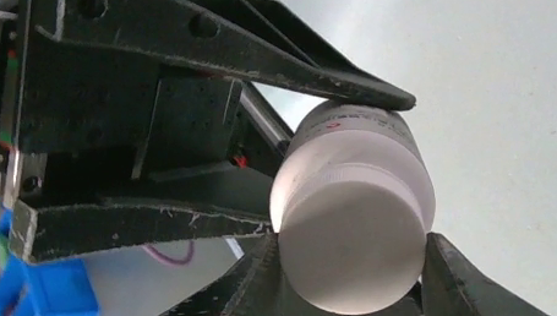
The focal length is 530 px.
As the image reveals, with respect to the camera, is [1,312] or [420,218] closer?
[420,218]

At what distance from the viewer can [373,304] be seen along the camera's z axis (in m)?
0.14

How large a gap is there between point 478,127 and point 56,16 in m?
0.33

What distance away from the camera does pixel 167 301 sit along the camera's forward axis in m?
0.65

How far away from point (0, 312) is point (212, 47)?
33.96 inches

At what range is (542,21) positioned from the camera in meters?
0.38

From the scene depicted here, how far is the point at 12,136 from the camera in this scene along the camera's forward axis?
0.549 feet

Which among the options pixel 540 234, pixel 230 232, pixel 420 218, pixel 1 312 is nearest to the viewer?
pixel 420 218

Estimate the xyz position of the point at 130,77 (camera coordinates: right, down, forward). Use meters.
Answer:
(-0.049, -0.027, 0.191)

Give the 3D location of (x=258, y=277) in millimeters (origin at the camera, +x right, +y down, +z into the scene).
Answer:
(-4, 24, 108)

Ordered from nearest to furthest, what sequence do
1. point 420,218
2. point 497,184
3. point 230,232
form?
point 420,218 < point 230,232 < point 497,184

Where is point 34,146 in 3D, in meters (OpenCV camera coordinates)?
(-0.073, -0.003, 0.173)

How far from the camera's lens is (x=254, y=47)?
17.7 centimetres

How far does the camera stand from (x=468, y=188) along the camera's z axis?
401 mm

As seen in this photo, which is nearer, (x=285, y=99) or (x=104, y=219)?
(x=104, y=219)

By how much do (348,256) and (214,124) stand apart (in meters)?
0.12

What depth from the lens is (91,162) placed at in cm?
19.4

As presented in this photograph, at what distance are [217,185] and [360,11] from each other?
349mm

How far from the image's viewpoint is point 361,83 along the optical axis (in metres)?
0.19

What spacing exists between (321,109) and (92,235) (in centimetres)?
8.9

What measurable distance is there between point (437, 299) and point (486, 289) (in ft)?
0.04

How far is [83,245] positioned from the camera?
18.4cm

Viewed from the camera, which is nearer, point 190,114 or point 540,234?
point 190,114
